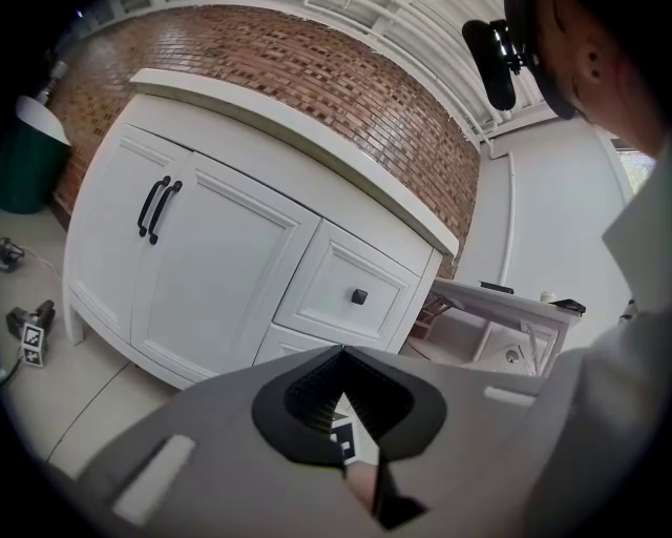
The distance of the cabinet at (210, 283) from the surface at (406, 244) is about 17.4 in.
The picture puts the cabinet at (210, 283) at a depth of 10.1 in.
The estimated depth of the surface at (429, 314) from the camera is 40.4 in.
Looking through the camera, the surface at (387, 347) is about 15.9 in away.
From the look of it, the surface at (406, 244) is 14.8 in from the camera.
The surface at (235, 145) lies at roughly 9.2 in from the camera.
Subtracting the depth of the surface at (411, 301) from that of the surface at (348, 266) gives -2.7 in.
